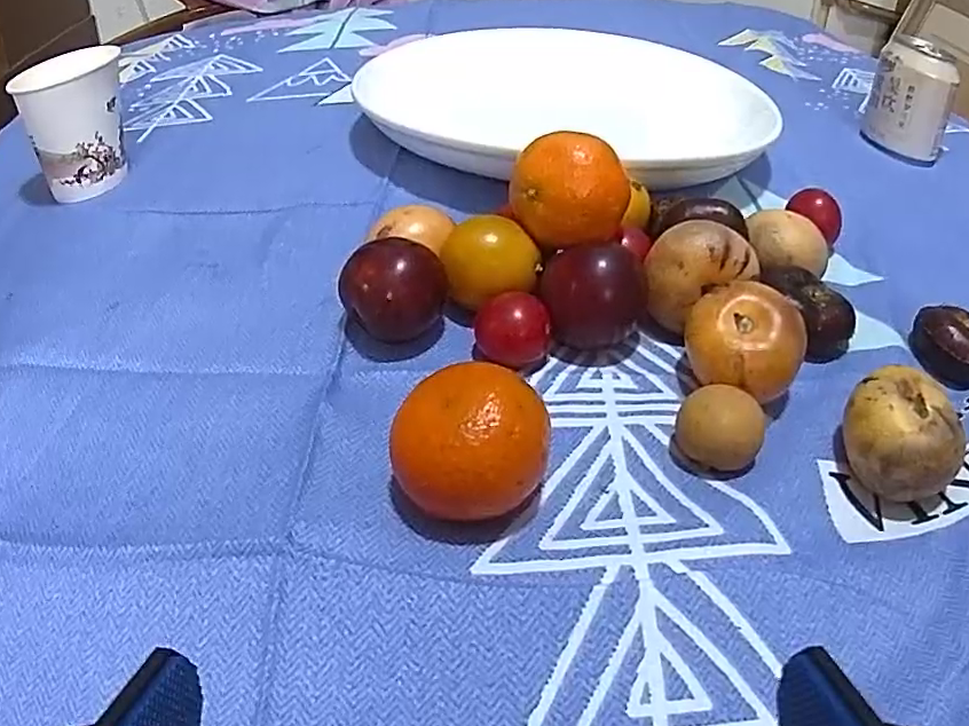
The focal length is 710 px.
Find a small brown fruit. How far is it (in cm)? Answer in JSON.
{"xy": [719, 428], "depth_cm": 21.2}
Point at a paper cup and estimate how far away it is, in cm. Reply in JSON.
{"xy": [70, 125], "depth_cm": 31.9}
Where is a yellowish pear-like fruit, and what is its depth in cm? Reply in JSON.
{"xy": [903, 434], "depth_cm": 19.7}
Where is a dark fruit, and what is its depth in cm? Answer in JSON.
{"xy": [952, 345], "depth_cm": 25.0}
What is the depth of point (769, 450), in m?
0.228
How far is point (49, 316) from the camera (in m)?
0.275
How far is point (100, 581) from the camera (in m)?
0.188
